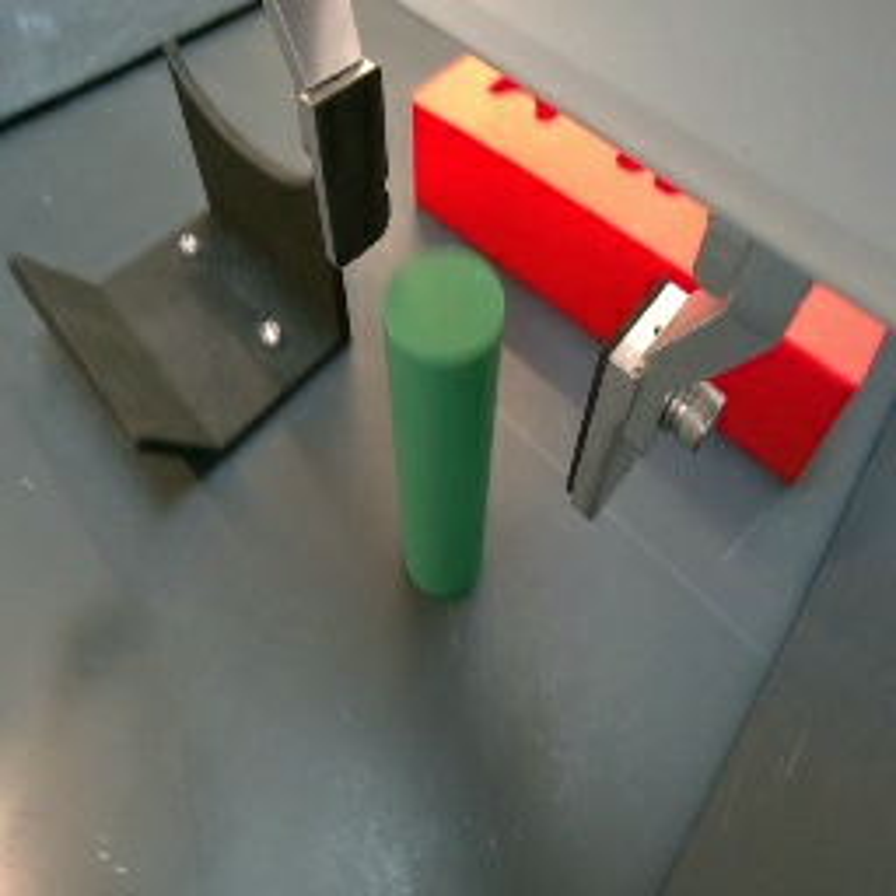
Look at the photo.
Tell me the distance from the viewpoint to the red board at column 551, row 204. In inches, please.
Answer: 10.1 in, roughly.
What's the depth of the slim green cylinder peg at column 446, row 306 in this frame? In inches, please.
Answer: Depth: 5.6 in.
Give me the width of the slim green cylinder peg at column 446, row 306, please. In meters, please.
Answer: 0.028 m or so.
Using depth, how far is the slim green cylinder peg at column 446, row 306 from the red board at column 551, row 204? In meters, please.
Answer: Straight line: 0.139 m.
